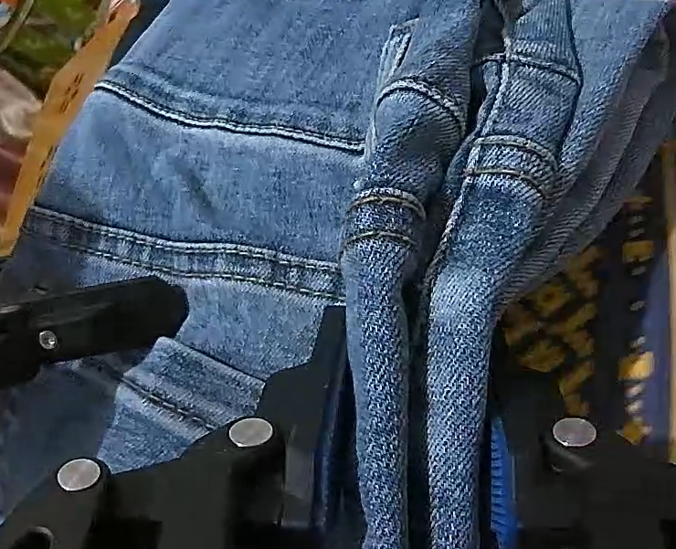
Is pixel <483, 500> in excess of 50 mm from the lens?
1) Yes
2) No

1)

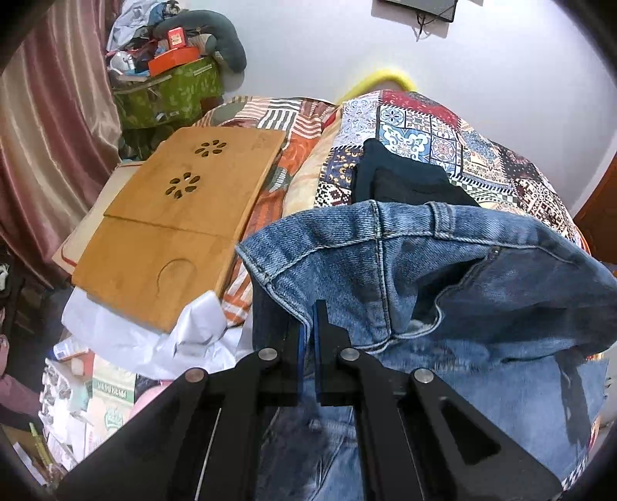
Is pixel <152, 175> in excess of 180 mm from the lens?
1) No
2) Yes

2)

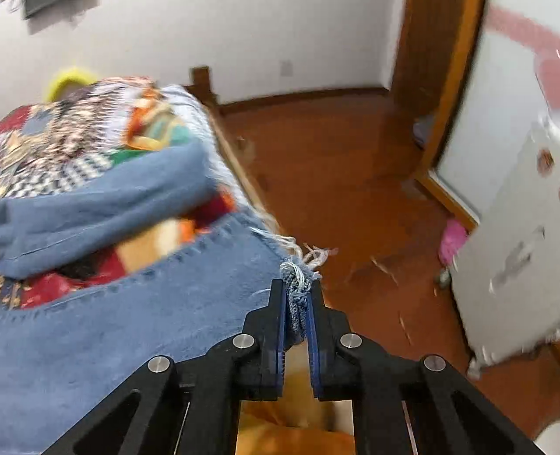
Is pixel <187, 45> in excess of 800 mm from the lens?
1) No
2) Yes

2)

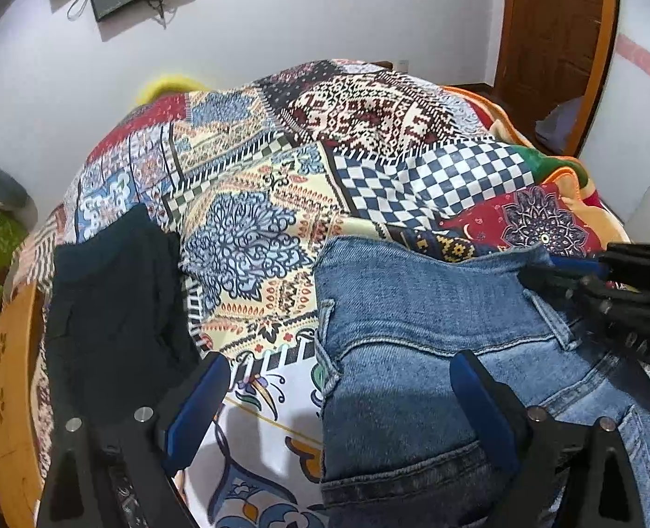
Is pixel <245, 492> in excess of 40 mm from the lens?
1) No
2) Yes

2)

